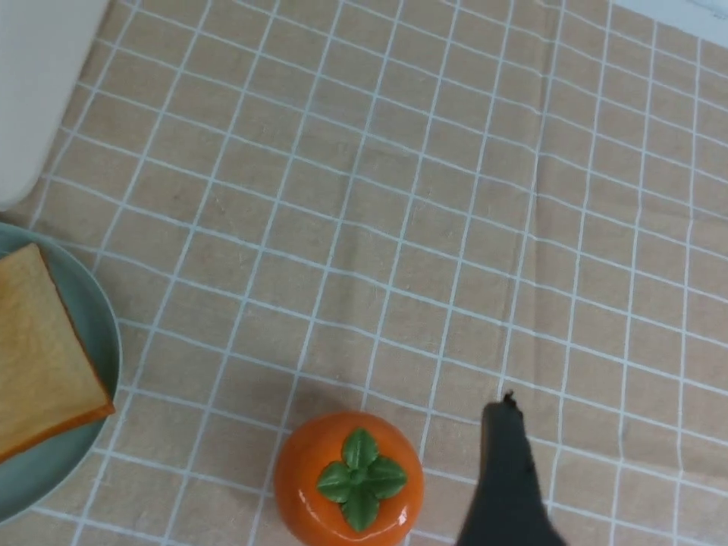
Question: Compute the depth of the spot at (x=396, y=108) in camera coordinates. Answer in a sentence.
Answer: The picture puts the spot at (x=396, y=108) at a depth of 56.5cm.

Question: Say whether the spot at (x=373, y=380) is located less than 100cm from the camera that shot this. True or false?
Answer: true

Question: Depth reading at the spot at (x=182, y=441)? Answer in a sentence.
Answer: Along the camera's viewing axis, the spot at (x=182, y=441) is 42.8cm out.

Question: How much distance separates the camera from the spot at (x=127, y=347)? Answer in a sentence.
Answer: Looking through the camera, the spot at (x=127, y=347) is about 44.1cm away.

Question: how far is it the spot at (x=374, y=481) to the spot at (x=77, y=267)
Answer in a sentence.
Answer: The spot at (x=374, y=481) and the spot at (x=77, y=267) sit about 22.5cm from each other.

Question: Estimate how far from the lens the spot at (x=374, y=481) is. Answer in a sentence.
Answer: The spot at (x=374, y=481) sits 39.3cm from the camera.

